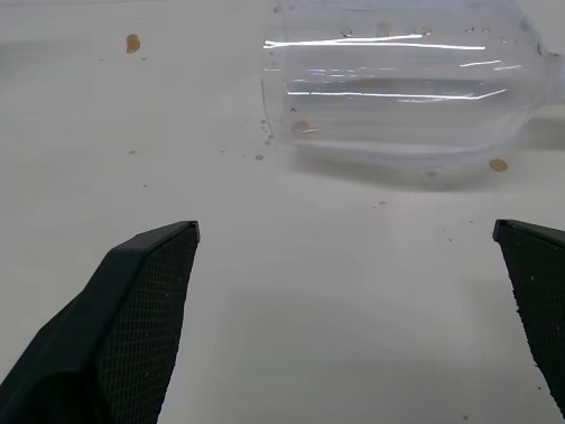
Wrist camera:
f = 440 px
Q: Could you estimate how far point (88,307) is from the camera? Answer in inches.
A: About 2.6 in
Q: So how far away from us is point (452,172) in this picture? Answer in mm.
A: About 180 mm
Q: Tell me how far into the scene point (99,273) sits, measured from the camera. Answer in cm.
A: About 7.3 cm
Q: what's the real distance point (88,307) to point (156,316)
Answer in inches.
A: About 0.6 in
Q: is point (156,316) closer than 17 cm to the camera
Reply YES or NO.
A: YES
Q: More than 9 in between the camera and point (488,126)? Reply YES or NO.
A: NO
